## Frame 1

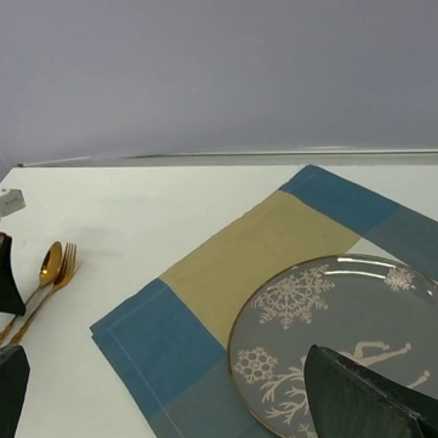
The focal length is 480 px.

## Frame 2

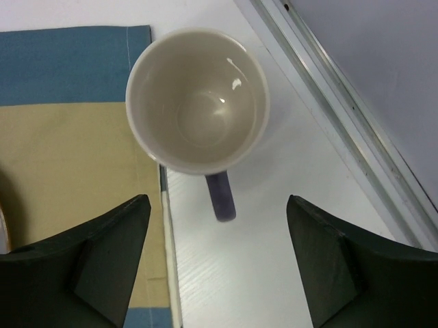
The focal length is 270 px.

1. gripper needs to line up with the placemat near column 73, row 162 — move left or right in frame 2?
left
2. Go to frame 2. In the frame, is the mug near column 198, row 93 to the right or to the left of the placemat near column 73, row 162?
right
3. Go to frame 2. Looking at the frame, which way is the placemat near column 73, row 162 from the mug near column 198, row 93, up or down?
down
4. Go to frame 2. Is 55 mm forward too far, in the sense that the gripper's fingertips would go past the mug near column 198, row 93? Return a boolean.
false
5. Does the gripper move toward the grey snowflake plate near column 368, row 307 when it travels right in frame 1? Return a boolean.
true
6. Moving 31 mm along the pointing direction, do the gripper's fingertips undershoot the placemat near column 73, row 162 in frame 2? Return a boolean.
true
